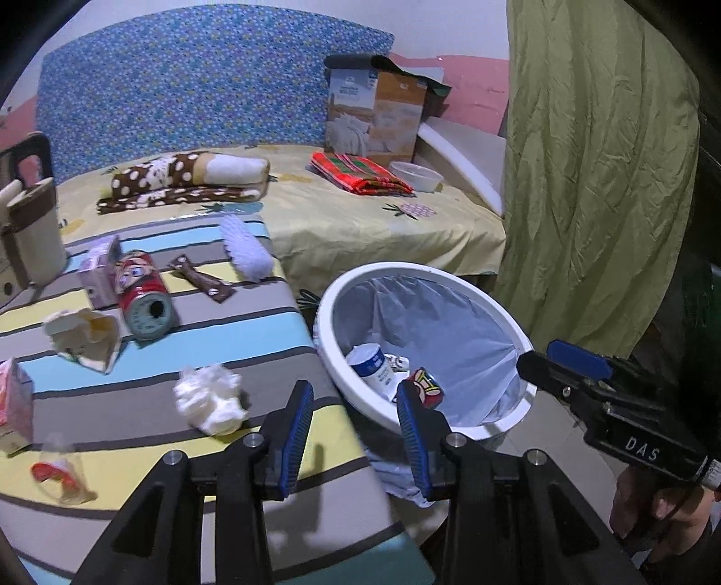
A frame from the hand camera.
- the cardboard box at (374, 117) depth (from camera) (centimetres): 95.0
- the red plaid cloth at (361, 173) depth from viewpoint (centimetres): 82.0
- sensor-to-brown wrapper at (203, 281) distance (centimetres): 25.2
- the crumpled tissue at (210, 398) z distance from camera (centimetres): 14.3
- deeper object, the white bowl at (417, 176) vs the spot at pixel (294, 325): white bowl at (417, 176)
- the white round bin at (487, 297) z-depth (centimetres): 33.9
